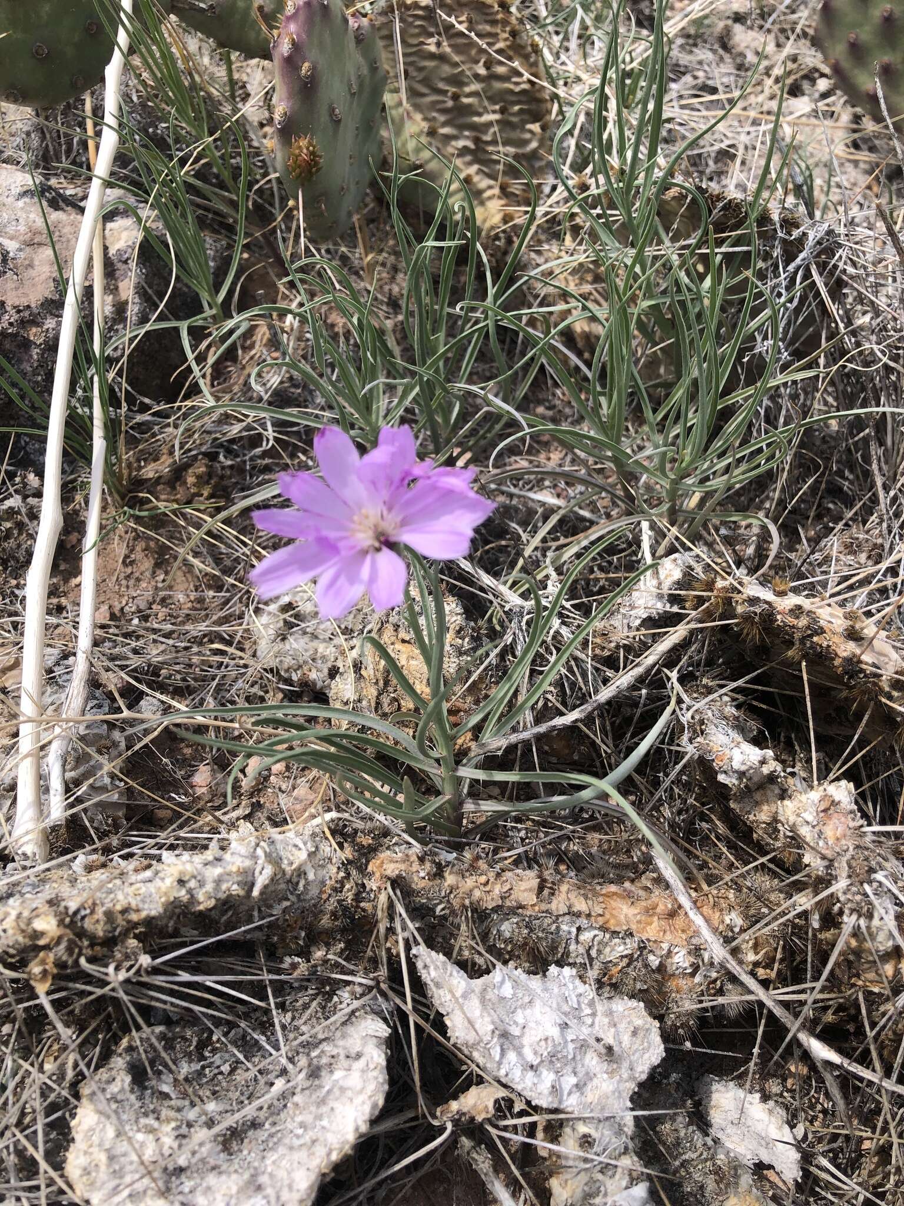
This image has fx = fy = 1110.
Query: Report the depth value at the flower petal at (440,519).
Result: around 19.7 cm
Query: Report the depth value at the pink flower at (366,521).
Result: around 20.5 cm
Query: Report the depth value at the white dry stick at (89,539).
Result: around 29.7 cm
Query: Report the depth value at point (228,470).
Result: around 34.0 cm
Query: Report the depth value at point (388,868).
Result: around 23.7 cm
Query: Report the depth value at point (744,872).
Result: around 25.5 cm
